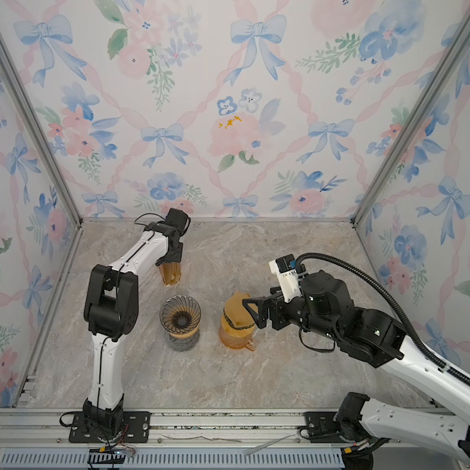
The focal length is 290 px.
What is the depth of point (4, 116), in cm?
82.8
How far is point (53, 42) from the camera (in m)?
0.79
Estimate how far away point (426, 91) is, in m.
0.87
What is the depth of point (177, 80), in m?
0.87
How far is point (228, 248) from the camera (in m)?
1.15
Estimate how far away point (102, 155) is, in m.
1.05
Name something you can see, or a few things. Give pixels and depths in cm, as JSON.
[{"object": "orange glass carafe", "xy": [238, 342], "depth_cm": 90.0}]
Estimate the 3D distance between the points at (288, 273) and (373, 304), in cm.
60.2
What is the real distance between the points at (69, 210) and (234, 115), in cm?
74.7
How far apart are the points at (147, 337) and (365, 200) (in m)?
1.01
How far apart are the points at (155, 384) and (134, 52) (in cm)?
93.2
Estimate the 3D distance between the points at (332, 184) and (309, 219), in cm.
18.2
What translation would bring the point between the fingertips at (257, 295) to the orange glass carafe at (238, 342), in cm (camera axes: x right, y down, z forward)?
-1.9, 17.6, 20.5
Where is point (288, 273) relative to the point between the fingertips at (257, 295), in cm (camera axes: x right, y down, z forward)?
4.0, -6.1, -11.0
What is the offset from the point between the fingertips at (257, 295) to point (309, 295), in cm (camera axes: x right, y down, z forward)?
5.0, -3.1, -19.6
